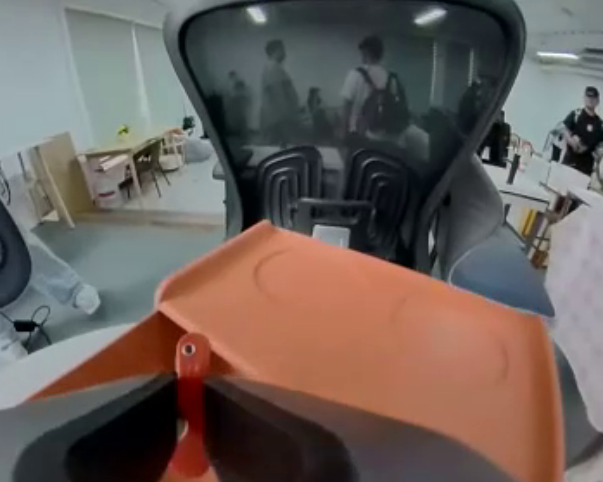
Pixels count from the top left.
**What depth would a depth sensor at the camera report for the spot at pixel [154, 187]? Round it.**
~327 cm

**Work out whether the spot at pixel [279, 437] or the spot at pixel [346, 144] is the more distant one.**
the spot at pixel [346, 144]

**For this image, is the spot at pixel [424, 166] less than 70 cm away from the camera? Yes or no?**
yes

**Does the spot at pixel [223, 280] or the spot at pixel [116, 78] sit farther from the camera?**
the spot at pixel [116, 78]

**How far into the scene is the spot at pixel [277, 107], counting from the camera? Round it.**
~39 cm

